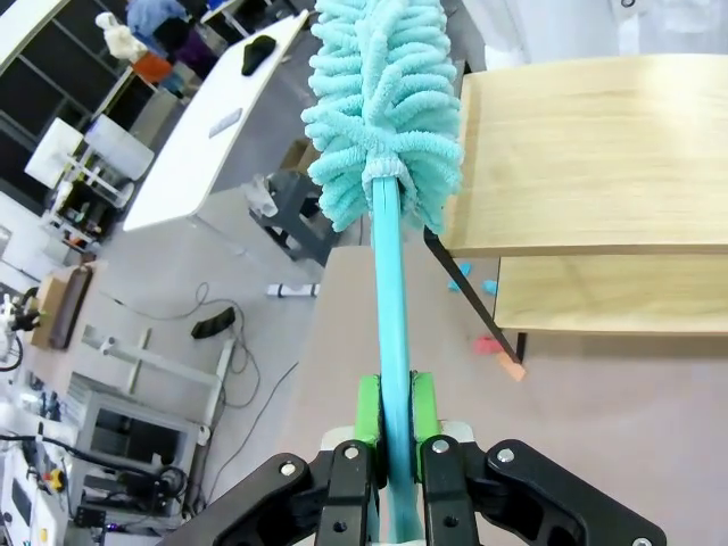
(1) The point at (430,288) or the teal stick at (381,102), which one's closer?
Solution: The teal stick at (381,102)
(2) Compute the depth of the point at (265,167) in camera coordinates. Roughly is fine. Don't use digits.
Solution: One hundred ten inches
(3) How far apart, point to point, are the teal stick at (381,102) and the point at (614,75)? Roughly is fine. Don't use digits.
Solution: Eleven inches
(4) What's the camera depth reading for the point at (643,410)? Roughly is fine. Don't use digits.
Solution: Seventeen inches
